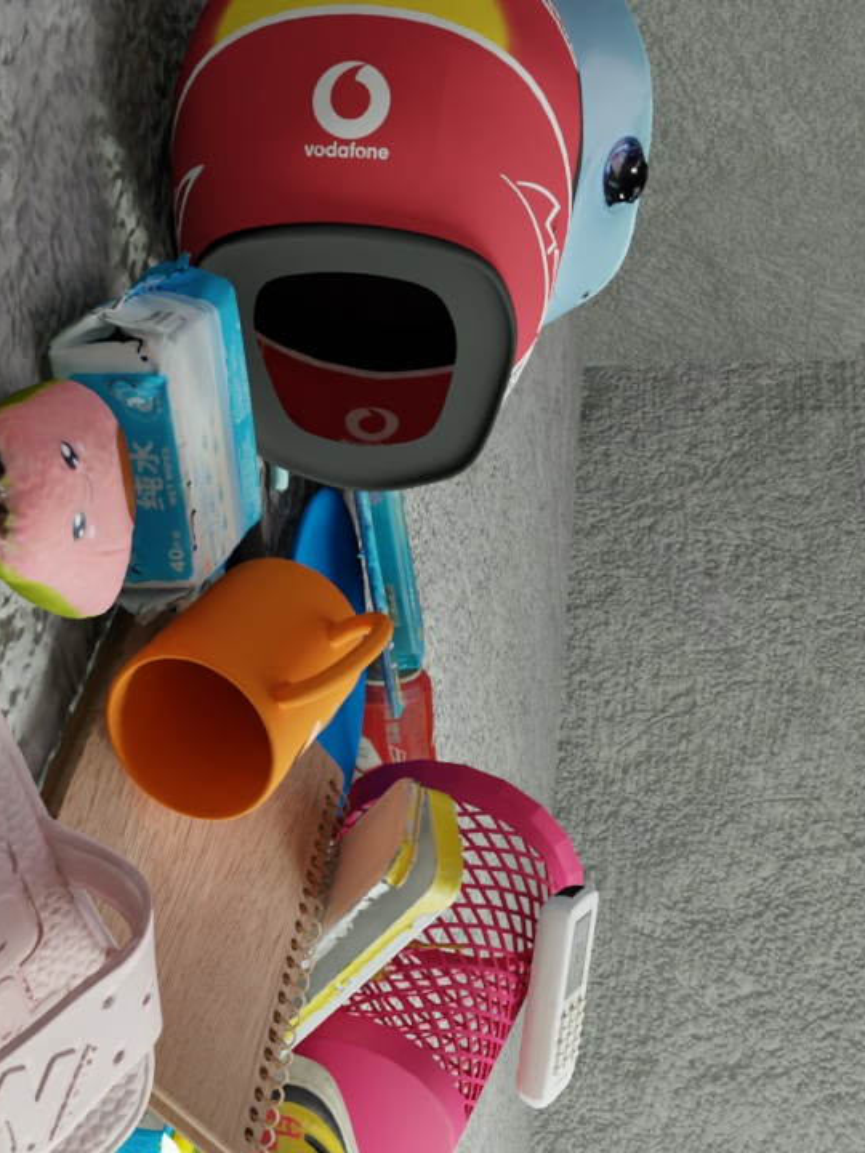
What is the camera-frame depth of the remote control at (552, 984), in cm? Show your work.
Opposite edges: (570, 887), (541, 1109)
Actual size parallel to the image plane ≈ 14.3 cm
Apparent size = √((570 − 541)² + (1109 − 887)²) = 224 px
Focal length ≈ 1470 px
Depth = focal length × actual size / apparent size = 1470 × 14.3 / 224 = 93.8 cm
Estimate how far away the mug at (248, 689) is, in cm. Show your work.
Opposite edges: (319, 573), (145, 794)
Actual size parallel to the image plane ≈ 11.7 cm
Apparent size = √((319 − 145)² + (794 − 573)²) = 281 px
Depth = focal length × actual size / apparent size = 1470 × 11.7 / 281 = 61.2 cm
